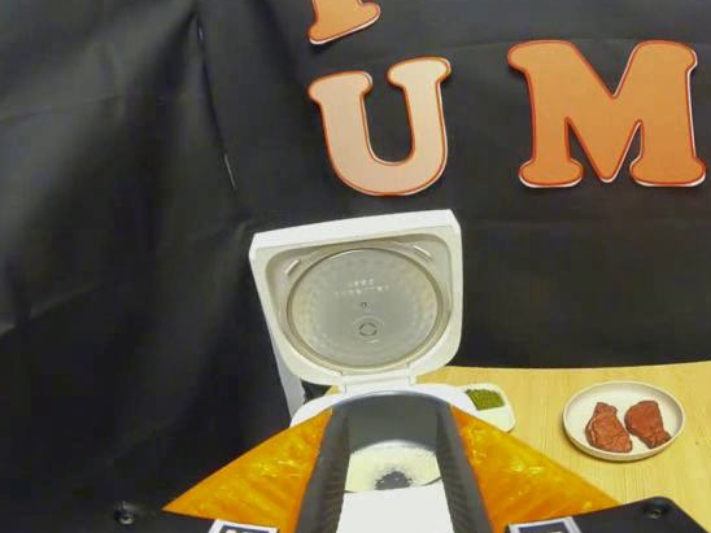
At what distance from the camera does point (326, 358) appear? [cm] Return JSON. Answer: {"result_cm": 54.2}
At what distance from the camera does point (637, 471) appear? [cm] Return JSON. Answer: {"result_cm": 41.5}
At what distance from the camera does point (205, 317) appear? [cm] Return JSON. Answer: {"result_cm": 97.7}
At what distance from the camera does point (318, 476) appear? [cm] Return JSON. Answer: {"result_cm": 9.9}
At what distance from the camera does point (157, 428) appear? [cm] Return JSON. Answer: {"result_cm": 80.0}
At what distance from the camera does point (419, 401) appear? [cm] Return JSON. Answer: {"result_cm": 51.9}
